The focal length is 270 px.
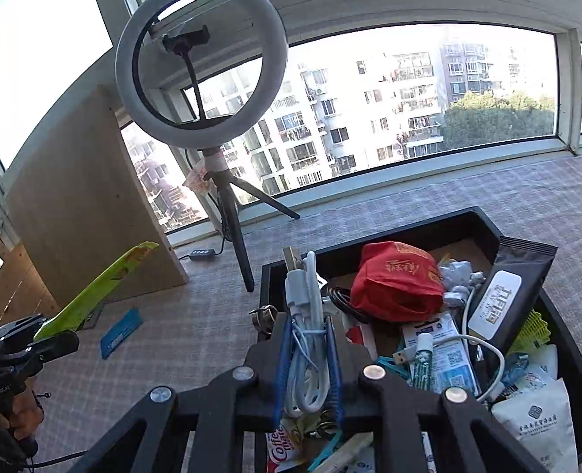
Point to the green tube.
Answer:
(100, 287)

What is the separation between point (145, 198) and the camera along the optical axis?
43.4 cm

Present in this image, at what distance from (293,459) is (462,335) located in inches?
7.87

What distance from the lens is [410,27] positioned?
0.36 m

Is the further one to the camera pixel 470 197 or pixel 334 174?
pixel 334 174

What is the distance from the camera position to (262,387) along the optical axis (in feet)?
0.24

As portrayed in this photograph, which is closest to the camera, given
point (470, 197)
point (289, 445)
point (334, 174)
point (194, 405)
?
point (194, 405)

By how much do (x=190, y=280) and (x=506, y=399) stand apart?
528 mm

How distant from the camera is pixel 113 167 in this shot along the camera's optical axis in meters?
0.40

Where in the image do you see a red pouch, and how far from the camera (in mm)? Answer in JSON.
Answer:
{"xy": [396, 283], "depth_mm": 263}

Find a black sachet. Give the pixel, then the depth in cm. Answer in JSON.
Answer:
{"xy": [511, 292], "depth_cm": 19.0}

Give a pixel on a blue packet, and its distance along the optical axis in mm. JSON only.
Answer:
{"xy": [122, 331], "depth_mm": 448}

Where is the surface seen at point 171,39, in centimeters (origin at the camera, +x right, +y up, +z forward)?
(-18.4, 29.7, 29.8)

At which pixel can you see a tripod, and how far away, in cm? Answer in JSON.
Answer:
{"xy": [229, 217], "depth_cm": 41.6}

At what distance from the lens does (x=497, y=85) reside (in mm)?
404

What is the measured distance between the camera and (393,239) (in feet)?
1.16

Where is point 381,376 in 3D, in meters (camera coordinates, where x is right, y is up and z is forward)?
(0.027, -0.043, 0.072)

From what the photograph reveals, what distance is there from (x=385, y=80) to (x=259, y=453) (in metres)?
0.60

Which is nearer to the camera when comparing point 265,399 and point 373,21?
point 265,399

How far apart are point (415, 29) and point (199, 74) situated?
40.7 cm

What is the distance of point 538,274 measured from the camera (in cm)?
16.7

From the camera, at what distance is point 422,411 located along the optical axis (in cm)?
5.8

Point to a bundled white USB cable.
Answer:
(303, 309)
